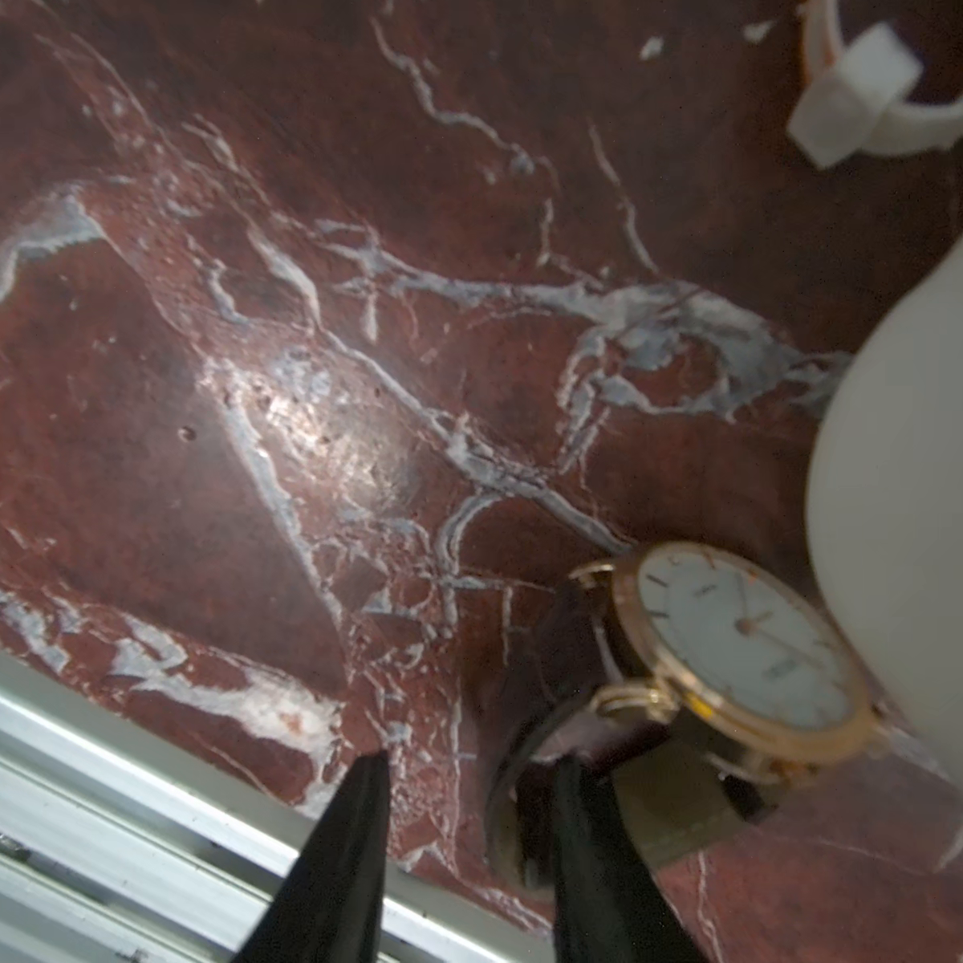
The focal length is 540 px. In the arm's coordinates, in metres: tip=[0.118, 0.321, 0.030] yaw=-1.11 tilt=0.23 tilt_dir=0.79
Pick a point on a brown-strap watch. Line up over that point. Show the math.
Brown-strap watch: pixel (682, 673)
Spot straight below the gripper: (474, 699)
Error right in the picture ≈ 0.030 m
Error up in the picture ≈ 0.030 m
Picture right, in the arm's axes = (cos(yaw), sin(yaw)) = (cos(-1.11), sin(-1.11)) = (0.445, -0.896)
Picture up, in the arm's axes = (-sin(yaw), cos(yaw)) = (0.896, 0.445)
Move = error right × picture right + error up × picture up = 0.030 × (0.445, -0.896) + 0.030 × (0.896, 0.445) = (0.040, -0.014) m
Goal = tip + move = (0.118, 0.321) + (0.040, -0.014) = (0.158, 0.307) m
Length of the move = √(0.040² + (-0.014)²) = 0.042 m
Lined up before moving (within 0.02 m)? 0.042 ≥ 0.02, so no
